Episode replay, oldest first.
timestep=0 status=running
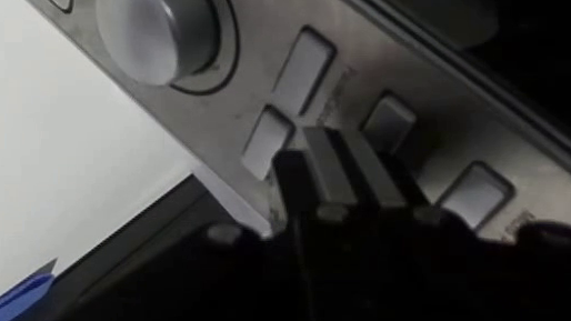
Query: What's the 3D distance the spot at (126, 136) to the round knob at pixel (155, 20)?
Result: 31.5 centimeters
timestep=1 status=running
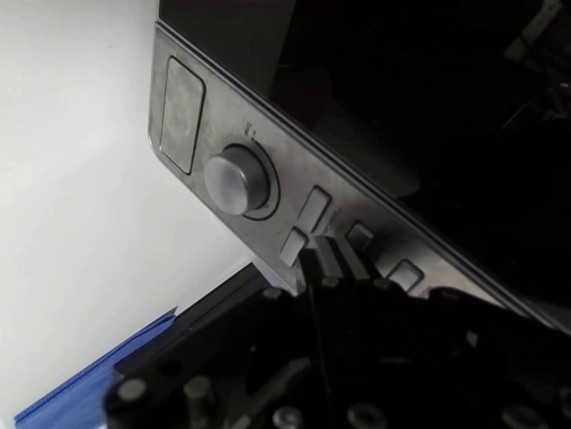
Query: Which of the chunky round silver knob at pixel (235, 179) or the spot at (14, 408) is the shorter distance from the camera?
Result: the chunky round silver knob at pixel (235, 179)
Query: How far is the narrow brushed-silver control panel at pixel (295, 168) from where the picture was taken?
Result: 18.2 centimeters
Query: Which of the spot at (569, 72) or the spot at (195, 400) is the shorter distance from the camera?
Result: the spot at (195, 400)
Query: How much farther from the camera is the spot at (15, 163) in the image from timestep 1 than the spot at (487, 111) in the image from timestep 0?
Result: 5.7 centimeters
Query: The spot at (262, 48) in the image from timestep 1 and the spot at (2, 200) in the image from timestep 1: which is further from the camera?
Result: the spot at (2, 200) in the image from timestep 1
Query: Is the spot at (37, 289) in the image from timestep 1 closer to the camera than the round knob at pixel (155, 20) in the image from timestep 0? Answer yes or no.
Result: no
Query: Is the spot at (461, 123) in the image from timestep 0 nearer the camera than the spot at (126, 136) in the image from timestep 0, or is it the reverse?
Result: the spot at (461, 123) in the image from timestep 0
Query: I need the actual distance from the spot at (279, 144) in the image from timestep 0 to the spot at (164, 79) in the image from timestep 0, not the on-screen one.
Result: 3.3 centimeters
